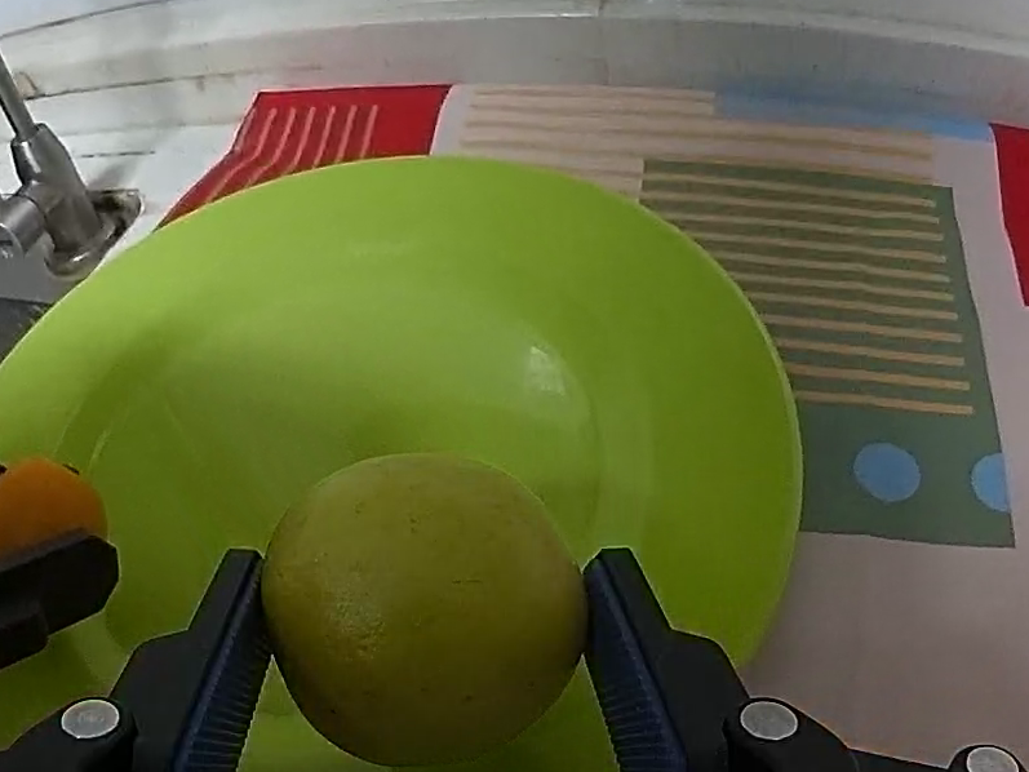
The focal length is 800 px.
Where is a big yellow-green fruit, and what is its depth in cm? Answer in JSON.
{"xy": [426, 603], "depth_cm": 9.9}
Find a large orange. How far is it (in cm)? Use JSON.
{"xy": [39, 498], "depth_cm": 15.6}
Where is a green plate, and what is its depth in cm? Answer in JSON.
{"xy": [519, 318], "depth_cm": 21.3}
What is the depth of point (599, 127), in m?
0.271
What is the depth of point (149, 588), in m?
0.178
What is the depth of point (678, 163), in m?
0.252
